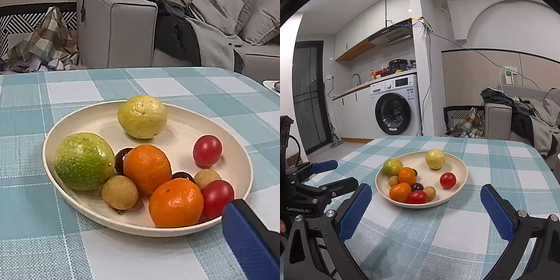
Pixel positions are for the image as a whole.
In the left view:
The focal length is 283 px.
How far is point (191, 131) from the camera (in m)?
0.320
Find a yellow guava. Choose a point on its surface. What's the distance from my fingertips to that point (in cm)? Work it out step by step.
Where the fingertips would meet: at (102, 189), depth ≈ 13.1 cm
Yellow guava: at (141, 116), depth ≈ 28.6 cm
Ahead = object depth - fingertip depth = 28.6 - 13.1 = 15.5 cm
Right of the fingertips ≈ 4.0 cm
Down from the fingertips ≈ -3.4 cm
Distance = √(ahead² + right² + down²) = √(15.5² + 4.0² + (-3.4)²) = 16.4 cm
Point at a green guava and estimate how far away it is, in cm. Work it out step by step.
Pixel: (84, 161)
Edges: (52, 162), (115, 162)
Span in the image = 115 - 52 = 63 px
Physical span ≈ 5.0 cm
Distance = focal length · physical span / span in the image = 283 · 5.0 / 63 = 22.5 cm
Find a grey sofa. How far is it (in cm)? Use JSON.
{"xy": [118, 32], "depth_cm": 98.4}
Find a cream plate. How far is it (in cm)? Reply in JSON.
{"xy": [230, 150], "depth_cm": 27.5}
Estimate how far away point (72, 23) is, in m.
1.641
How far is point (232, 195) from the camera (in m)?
0.195
